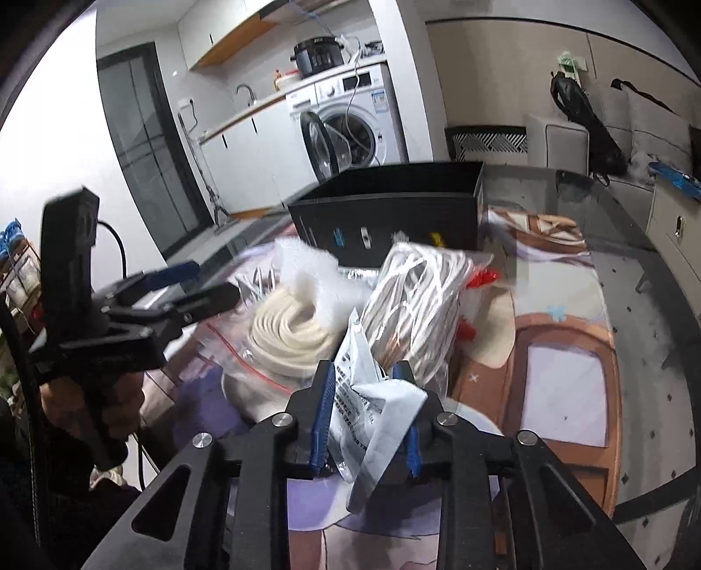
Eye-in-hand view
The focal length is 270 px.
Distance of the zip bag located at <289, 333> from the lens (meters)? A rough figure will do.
Maybe 0.17m.
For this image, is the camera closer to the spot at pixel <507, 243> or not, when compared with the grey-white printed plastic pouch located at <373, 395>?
no
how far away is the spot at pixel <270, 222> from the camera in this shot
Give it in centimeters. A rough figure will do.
Depth: 47cm.
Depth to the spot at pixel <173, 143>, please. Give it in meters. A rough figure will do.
That's 1.57m.
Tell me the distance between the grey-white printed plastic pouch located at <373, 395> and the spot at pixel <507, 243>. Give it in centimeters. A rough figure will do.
Close to 22cm.
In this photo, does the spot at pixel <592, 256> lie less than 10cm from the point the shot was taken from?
no
